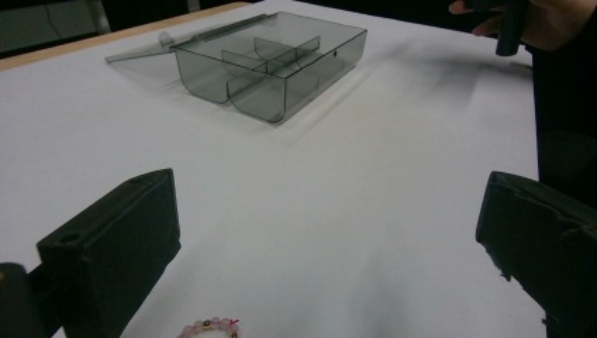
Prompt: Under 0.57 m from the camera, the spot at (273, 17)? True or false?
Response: True

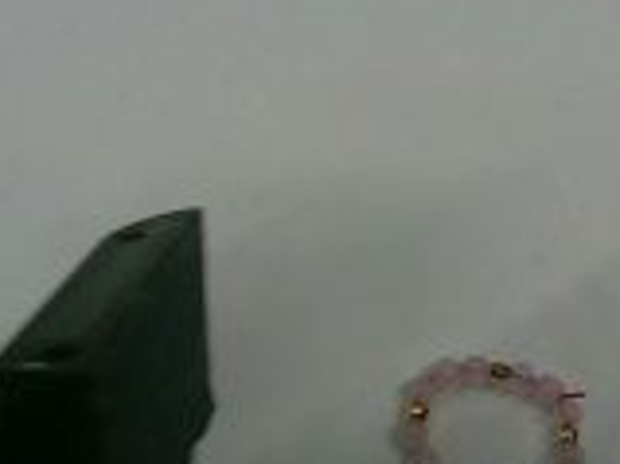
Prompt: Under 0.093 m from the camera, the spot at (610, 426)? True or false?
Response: False

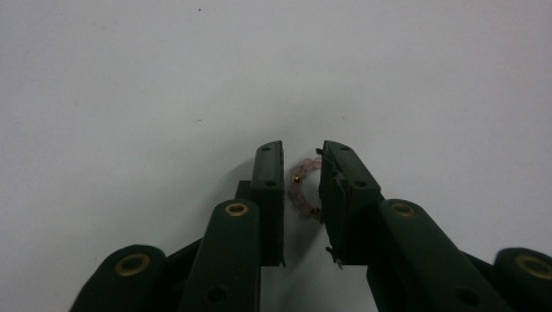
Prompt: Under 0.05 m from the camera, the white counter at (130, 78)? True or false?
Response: False

